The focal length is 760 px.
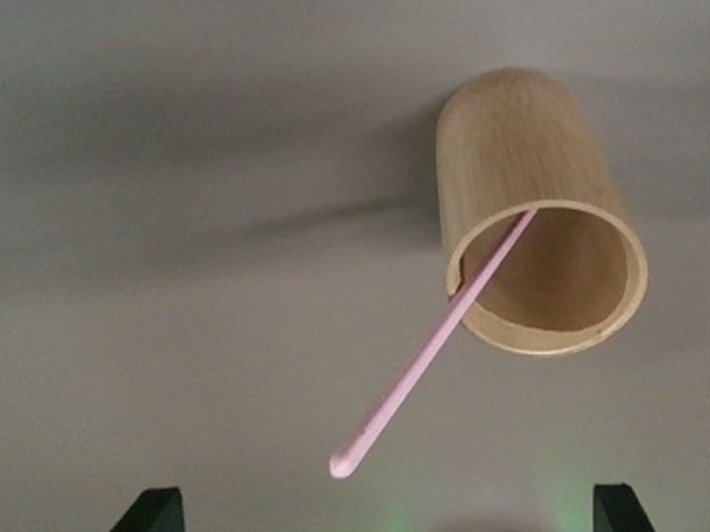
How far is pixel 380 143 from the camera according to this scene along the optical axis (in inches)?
15.82

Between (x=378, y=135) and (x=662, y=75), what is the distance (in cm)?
15.0

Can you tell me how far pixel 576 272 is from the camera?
1.114 ft

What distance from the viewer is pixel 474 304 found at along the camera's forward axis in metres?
0.326

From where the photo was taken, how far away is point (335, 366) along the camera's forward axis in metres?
0.505

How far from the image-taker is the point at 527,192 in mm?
280

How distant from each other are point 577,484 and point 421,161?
30.7 centimetres

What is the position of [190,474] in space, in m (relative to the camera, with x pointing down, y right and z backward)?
(0.151, -0.118, -0.577)

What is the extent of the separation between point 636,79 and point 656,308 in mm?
159

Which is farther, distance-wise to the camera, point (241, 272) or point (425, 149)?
point (241, 272)

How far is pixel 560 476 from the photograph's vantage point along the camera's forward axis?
56.6 centimetres

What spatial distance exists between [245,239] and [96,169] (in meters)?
0.087

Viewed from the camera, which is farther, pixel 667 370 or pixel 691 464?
pixel 691 464

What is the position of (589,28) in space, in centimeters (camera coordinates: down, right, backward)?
(-11.7, 11.5, -35.5)

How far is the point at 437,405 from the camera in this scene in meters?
0.523

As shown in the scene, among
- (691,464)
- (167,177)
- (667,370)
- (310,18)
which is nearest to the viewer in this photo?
(310,18)

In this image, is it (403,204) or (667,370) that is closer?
(403,204)

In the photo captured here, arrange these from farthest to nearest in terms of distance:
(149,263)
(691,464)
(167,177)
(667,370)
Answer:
1. (691,464)
2. (667,370)
3. (149,263)
4. (167,177)

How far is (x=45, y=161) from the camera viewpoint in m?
0.420

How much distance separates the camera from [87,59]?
0.382 metres

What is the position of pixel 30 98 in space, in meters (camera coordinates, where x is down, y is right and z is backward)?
(-0.085, -0.163, -0.396)

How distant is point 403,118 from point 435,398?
0.212m

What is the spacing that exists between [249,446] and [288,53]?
299 millimetres
